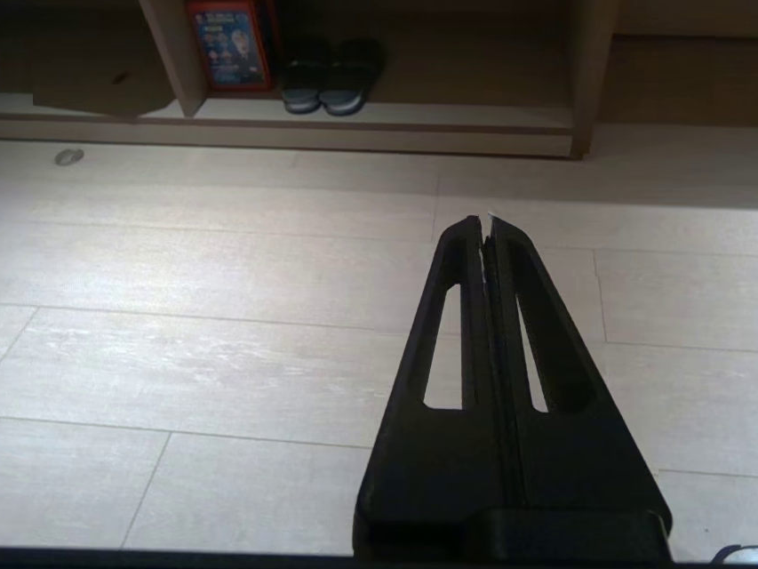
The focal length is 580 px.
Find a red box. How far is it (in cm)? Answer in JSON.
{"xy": [231, 25], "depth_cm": 115.6}
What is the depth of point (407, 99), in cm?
121.8
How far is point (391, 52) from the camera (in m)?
1.335
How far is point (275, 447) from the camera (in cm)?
78.2
